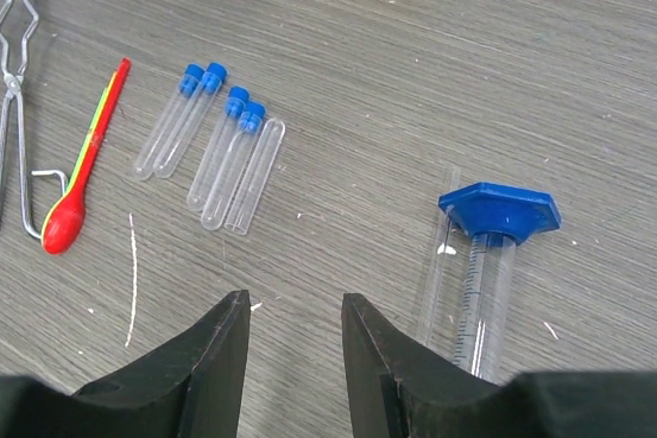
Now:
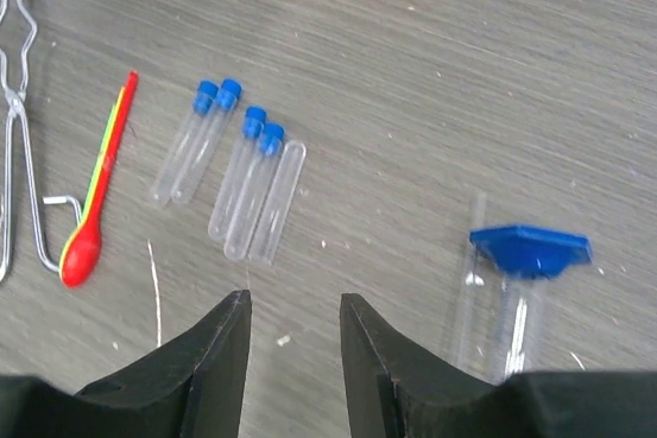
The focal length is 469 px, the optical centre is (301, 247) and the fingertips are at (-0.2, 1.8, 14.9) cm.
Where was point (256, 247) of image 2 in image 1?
[233, 217]
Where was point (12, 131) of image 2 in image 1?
[8, 111]
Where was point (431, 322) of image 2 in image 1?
[402, 290]
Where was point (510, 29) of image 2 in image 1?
[486, 19]
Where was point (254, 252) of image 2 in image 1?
[230, 222]
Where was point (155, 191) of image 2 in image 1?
[137, 165]
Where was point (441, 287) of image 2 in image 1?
[413, 257]
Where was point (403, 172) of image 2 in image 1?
[379, 149]
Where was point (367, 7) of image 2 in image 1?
[350, 1]
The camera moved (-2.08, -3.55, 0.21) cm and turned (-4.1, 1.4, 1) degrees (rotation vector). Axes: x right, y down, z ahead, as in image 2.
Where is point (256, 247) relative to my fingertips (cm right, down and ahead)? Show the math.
In image 1: (233, 217)
Lens distortion: small
Without the rotation = (233, 217) rotated by (4.1, -1.4, -1) degrees = (220, 184)
Disparity in y = 184 - 247 = -63 px
Pixels from centre = 184 - 247 = -63 px
Depth = (focal length * move down - pixels from centre * move ahead) / disparity = (469 * (-3.55) - (-63) * 0.21) / (-63) = (-1664.95 - (-13.23)) / (-63) = -1651.72 / (-63) = 26.2 cm
Right of the camera = (x - centre x) * depth / focal length = (256 - 301) * 26.2 / 469 = -2.5 cm
Down from the camera = (y - centre y) * depth / focal length = (247 - 247) * 26.2 / 469 = 0.0 cm
From the fingertips = (right, down, depth) - fingertips = (-2.5, 0.0, 26.2) - (-0.2, 1.8, 14.9) = (-2.3, -1.8, 11.3) cm
Is that point where the fingertips would close? no
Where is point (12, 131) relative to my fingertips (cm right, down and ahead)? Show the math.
In image 1: (8, 111)
Lens distortion: small
Without the rotation = (8, 111) rotated by (4.1, -1.4, -1) degrees = (-18, 77)
Disparity in y = 77 - 131 = -54 px
Pixels from centre = 77 - 247 = -170 px
Depth = (focal length * move down - pixels from centre * move ahead) / disparity = (469 * (-3.55) - (-170) * 0.21) / (-54) = (-1664.95 - (-35.7)) / (-54) = -1629.25 / (-54) = 30.2 cm
Right of the camera ≈ -18.8 cm
Down from the camera ≈ -7.7 cm
From the fingertips = (right, down, depth) - fingertips = (-18.8, -7.7, 30.2) - (-0.2, 1.8, 14.9) = (-18.6, -9.5, 15.3) cm
Is that point where the fingertips would close? no
